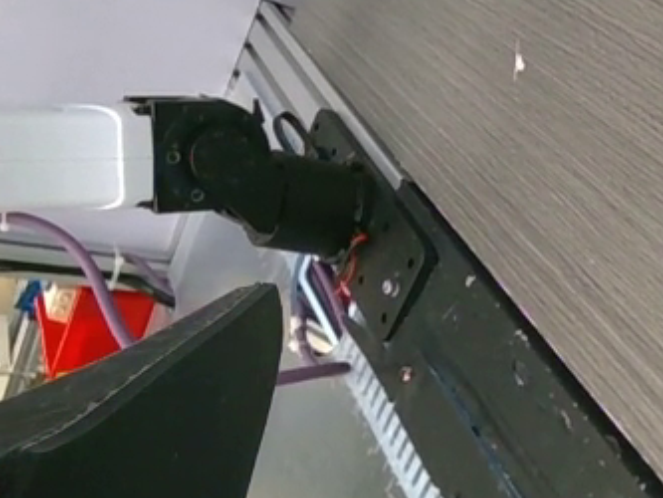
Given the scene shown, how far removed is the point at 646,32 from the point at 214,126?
24.6 cm

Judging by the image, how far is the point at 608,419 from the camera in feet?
1.220

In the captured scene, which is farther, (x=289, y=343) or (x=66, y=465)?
(x=289, y=343)

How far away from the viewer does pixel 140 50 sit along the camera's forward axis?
31.89 inches

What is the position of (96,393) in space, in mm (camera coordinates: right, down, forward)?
(-25, 16, 104)

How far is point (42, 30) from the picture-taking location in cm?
77.6

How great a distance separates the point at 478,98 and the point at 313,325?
219mm

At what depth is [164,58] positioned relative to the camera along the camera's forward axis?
0.822 metres

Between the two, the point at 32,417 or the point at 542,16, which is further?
the point at 542,16

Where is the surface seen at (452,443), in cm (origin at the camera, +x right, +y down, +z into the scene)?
(6.5, 10.3, 45.7)

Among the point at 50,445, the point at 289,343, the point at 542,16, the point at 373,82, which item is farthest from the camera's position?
the point at 289,343

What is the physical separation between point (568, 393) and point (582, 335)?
28mm

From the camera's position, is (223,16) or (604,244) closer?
(604,244)

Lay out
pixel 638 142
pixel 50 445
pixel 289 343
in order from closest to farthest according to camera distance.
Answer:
1. pixel 50 445
2. pixel 638 142
3. pixel 289 343

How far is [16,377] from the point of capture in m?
1.443

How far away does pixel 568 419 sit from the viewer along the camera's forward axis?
1.268ft

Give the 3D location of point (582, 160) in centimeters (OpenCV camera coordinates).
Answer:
(12.1, -4.3, 40.2)

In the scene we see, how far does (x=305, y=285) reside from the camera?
0.642 metres

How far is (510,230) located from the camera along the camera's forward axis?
0.445 meters

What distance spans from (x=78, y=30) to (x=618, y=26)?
529mm

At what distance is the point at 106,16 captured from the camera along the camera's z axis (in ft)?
2.571

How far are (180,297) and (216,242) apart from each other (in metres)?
0.094

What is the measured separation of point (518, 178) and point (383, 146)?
0.507 feet
